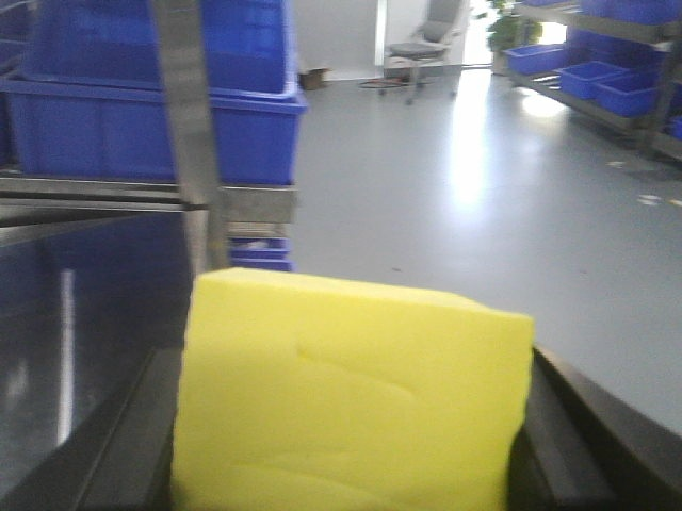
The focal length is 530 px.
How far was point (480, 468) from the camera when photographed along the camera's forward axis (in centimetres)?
8.4

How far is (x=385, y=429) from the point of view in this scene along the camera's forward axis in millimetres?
83

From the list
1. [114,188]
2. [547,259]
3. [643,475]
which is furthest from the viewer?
[547,259]

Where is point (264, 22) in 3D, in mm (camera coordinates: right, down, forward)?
(-150, -432, 1056)

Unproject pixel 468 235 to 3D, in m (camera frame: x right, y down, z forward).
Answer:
(0.582, -0.016, 2.403)

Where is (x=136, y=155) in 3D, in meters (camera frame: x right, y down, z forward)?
(-0.322, -0.132, 0.840)

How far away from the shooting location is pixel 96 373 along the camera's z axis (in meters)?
0.463

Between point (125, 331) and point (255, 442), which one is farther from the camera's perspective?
point (125, 331)

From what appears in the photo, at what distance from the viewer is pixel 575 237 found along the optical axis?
2.415 m

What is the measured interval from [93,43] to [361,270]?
1.356 m

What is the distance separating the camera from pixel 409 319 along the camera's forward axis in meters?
0.082

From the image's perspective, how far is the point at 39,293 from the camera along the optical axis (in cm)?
63.4

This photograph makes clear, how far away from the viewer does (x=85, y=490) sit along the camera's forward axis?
72mm

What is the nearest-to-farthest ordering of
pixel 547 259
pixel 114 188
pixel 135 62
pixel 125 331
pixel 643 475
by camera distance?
1. pixel 643 475
2. pixel 125 331
3. pixel 114 188
4. pixel 135 62
5. pixel 547 259

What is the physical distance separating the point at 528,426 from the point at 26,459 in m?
0.419

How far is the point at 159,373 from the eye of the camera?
0.325 feet

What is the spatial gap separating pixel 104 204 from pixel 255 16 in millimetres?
491

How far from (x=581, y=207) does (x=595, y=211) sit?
0.222 feet

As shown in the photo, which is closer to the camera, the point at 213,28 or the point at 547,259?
the point at 213,28

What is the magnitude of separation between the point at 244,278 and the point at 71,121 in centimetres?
83.9

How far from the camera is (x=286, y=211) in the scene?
91.1 cm

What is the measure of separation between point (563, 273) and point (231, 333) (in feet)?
7.433

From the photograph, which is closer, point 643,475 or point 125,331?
point 643,475
